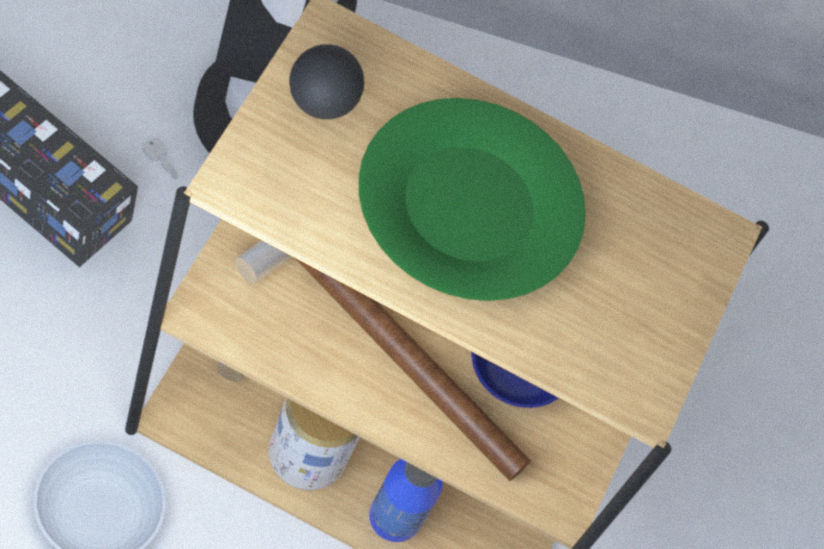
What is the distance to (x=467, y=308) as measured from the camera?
4.723ft

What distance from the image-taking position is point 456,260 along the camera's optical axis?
57.12 inches

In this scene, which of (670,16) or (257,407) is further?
(670,16)

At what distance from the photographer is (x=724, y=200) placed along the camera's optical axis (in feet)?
6.805

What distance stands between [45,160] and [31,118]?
48mm

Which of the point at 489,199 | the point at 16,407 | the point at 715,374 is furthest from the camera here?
the point at 715,374

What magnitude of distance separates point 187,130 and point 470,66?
319 millimetres

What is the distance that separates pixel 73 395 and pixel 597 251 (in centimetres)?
57.3

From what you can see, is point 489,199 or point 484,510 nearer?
point 489,199

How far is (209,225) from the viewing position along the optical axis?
1.927 meters

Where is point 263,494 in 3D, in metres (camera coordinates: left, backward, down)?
(0.137, -1.799, 0.202)

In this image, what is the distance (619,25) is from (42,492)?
89.3 cm

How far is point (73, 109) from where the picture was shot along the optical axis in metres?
1.956

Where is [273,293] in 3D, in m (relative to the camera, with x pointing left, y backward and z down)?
(0.117, -1.655, 0.016)

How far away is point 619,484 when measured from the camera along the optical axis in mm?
1890

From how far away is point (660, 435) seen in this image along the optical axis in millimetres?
1424

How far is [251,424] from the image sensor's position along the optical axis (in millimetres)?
1829

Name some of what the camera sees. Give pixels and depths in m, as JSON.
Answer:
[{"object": "plate", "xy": [471, 199], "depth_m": 1.480}, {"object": "hammer", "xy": [403, 357], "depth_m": 1.628}]
